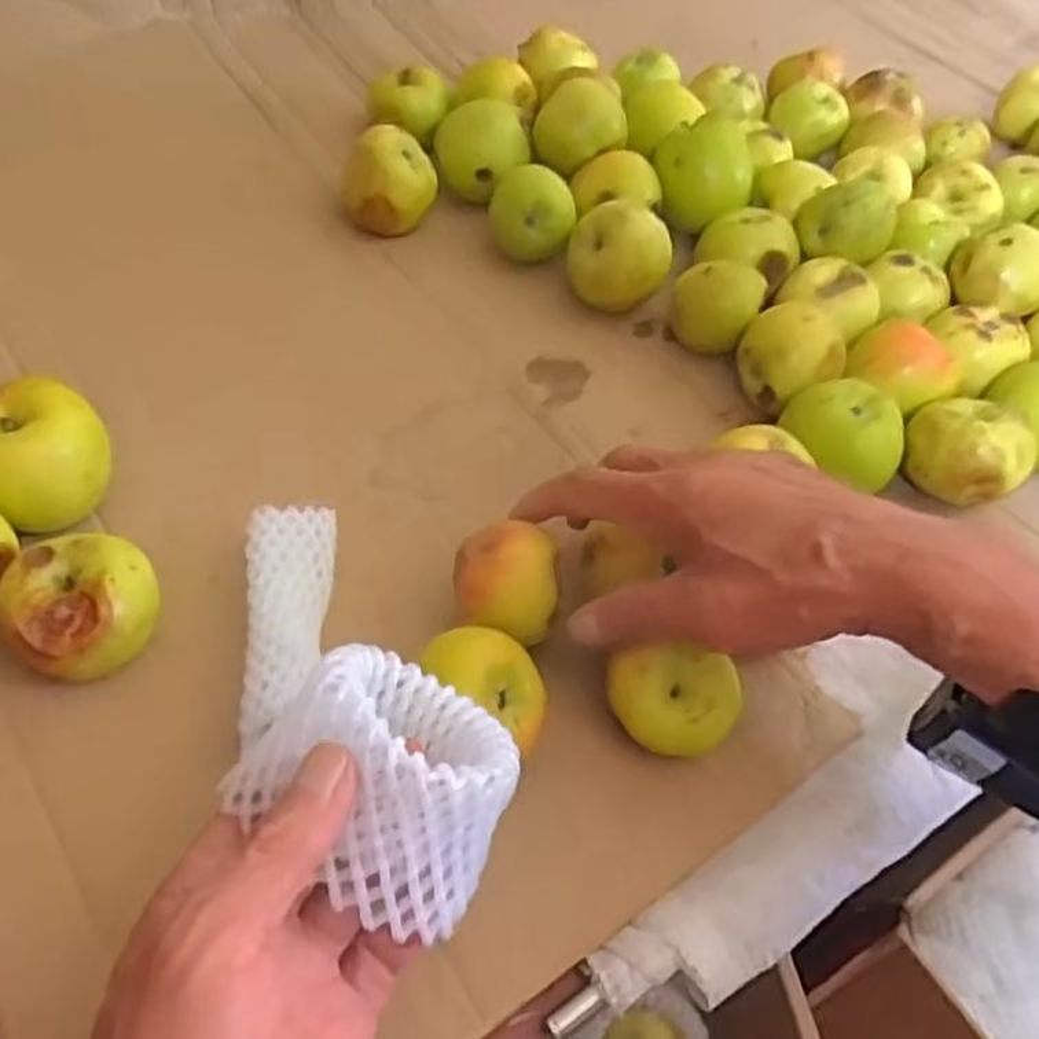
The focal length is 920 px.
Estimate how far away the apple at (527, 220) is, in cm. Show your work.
Endpoints: (532, 163), (532, 264)
True size: about 6.6 cm
Size in the image = 264 - 163 = 101 px
Distance = focal length * true size / size in the image = 920 * 6.6 / 101 = 60.1 cm
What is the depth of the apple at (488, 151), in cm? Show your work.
Endpoints: (482, 98), (482, 205)
True size: about 7.3 cm
Size in the image = 205 - 98 = 107 px
Distance = focal length * true size / size in the image = 920 * 7.3 / 107 = 62.8 cm
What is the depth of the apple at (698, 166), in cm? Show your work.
Endpoints: (701, 117), (700, 233)
True size: about 7.9 cm
Size in the image = sqrt((701 - 700)^2 + (233 - 117)^2) = 116 px
Distance = focal length * true size / size in the image = 920 * 7.9 / 116 = 62.7 cm
